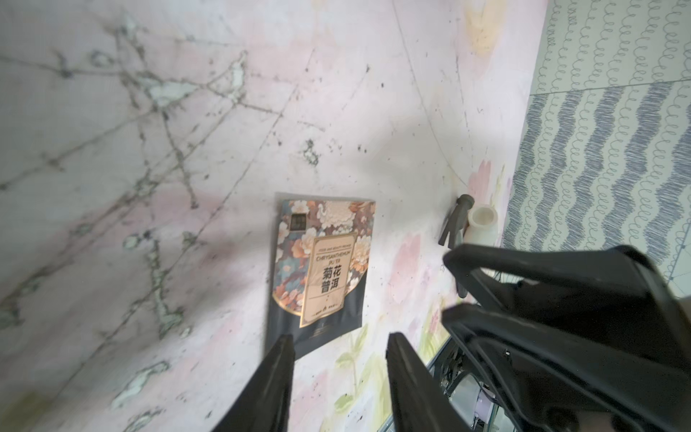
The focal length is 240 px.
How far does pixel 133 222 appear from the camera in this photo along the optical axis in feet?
0.26

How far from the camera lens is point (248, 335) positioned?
4.67 inches

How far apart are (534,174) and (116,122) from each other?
727 mm

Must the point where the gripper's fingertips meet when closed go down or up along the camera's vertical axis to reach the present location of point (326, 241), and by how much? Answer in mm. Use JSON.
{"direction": "up", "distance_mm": 34}

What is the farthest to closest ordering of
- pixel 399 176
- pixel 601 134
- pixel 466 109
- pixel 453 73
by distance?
1. pixel 601 134
2. pixel 466 109
3. pixel 453 73
4. pixel 399 176

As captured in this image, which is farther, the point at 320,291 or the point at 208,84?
the point at 320,291

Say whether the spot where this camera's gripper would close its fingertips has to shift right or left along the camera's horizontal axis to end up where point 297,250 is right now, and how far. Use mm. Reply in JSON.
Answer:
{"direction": "left", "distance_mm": 24}

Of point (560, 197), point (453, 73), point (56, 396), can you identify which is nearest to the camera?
point (56, 396)

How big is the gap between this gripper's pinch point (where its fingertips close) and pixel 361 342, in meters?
0.12

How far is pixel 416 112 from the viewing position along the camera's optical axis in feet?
0.63

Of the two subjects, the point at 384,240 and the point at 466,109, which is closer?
the point at 384,240

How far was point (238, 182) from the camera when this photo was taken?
101 millimetres

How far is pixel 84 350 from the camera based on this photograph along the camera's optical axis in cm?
7.6

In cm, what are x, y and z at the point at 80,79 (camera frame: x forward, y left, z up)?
(6.5, 7.0, 3.3)

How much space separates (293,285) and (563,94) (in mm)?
687

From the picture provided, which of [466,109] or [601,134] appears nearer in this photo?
[466,109]

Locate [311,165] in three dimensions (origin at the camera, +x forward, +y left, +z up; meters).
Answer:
(0.127, 0.016, 0.022)

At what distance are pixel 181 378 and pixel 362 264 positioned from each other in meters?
0.12

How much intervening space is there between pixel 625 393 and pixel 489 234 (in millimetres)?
255

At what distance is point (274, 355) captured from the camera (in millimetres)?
80

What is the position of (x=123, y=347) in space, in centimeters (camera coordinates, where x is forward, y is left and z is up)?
(8.3, 7.5, -4.4)

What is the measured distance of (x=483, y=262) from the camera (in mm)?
110

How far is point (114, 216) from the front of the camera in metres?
0.07

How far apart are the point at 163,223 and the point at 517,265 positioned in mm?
143

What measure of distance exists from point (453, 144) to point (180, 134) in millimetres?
251

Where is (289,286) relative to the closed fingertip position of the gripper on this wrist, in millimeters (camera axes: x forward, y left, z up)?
(37, 28, 12)

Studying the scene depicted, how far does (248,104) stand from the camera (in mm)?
98
